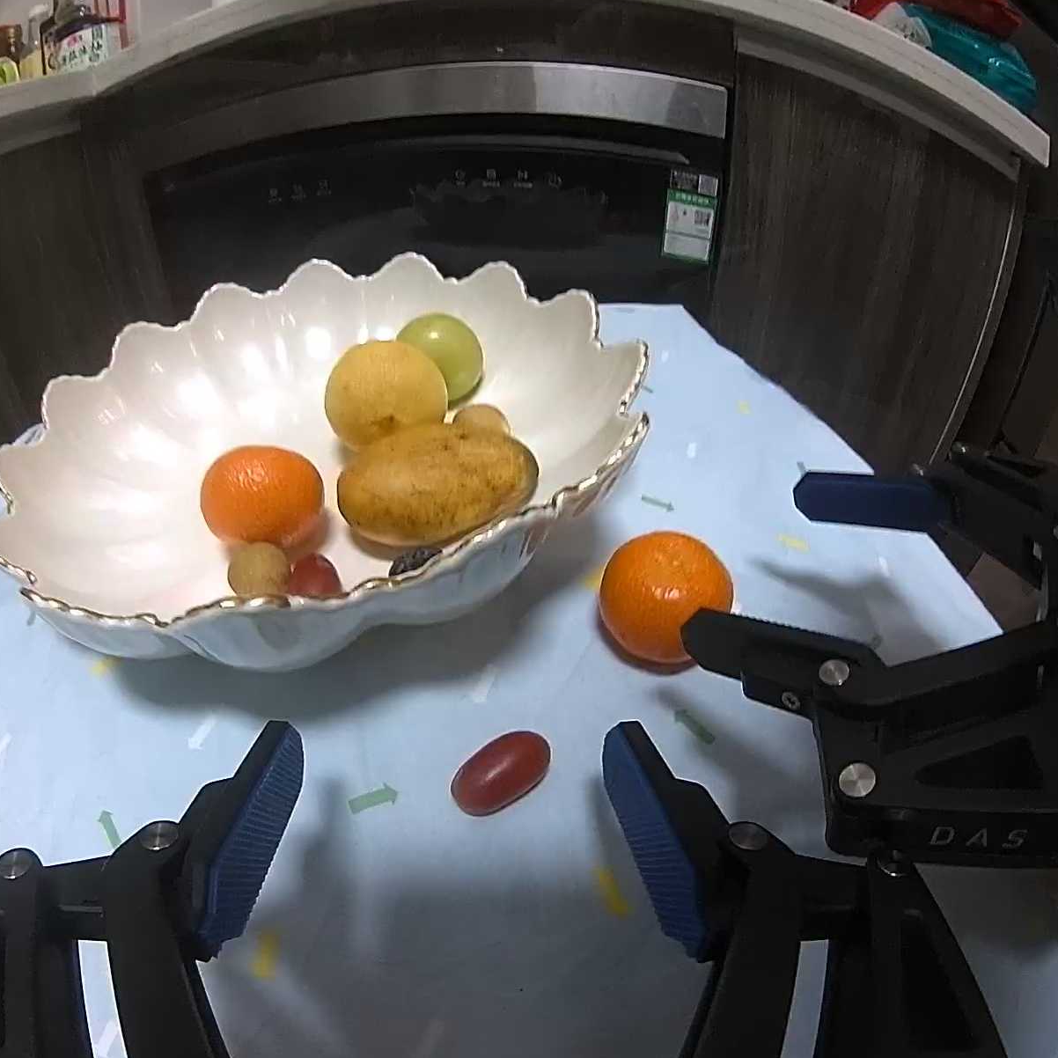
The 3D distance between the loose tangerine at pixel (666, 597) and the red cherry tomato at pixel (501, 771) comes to 7.1 cm.
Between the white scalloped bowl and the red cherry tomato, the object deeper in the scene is the white scalloped bowl.
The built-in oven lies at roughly 39.7 cm from the camera.
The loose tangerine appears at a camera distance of 15.5 cm.
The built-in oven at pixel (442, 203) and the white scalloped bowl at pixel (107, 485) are 37.9 cm apart.
